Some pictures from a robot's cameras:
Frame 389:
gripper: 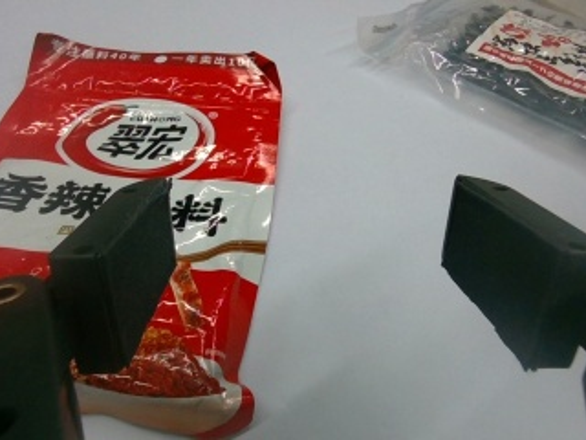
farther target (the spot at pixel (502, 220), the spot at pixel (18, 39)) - the spot at pixel (18, 39)
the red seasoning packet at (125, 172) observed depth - 204 mm
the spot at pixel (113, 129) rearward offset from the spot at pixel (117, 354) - 149 mm
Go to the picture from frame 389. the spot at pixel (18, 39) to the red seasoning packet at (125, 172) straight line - 173 mm
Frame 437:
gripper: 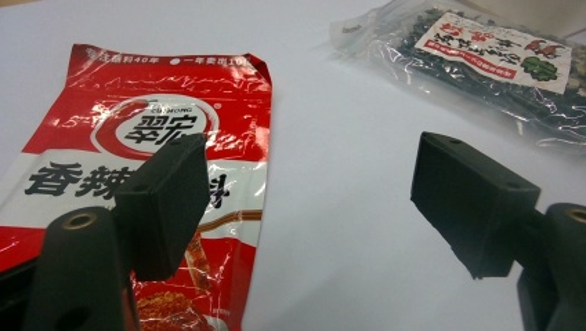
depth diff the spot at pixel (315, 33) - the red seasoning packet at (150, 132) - 107 mm
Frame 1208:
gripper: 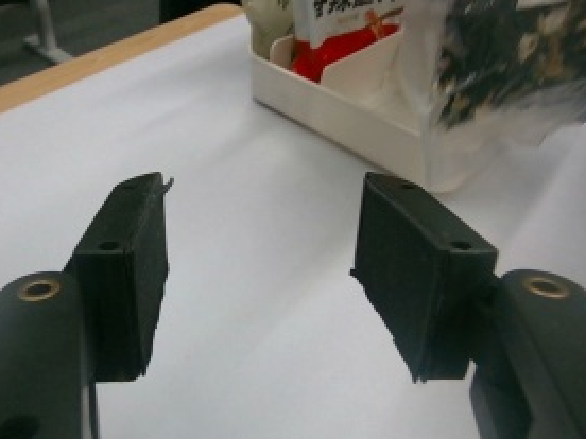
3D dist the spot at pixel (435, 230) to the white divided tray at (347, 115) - 312 mm
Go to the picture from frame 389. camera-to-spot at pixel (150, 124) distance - 228 mm
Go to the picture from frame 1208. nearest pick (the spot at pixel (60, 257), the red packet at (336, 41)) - the spot at pixel (60, 257)
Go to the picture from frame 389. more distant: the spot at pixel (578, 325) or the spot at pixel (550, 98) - the spot at pixel (550, 98)
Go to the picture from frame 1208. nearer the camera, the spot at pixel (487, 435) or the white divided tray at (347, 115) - the spot at pixel (487, 435)
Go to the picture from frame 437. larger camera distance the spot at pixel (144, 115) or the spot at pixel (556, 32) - the spot at pixel (556, 32)
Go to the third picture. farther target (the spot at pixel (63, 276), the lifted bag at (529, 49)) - the lifted bag at (529, 49)
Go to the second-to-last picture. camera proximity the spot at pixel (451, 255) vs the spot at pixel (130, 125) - the spot at pixel (451, 255)
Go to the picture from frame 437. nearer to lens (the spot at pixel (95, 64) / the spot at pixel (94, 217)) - the spot at pixel (94, 217)
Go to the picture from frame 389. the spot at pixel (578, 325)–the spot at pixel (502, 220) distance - 24 mm
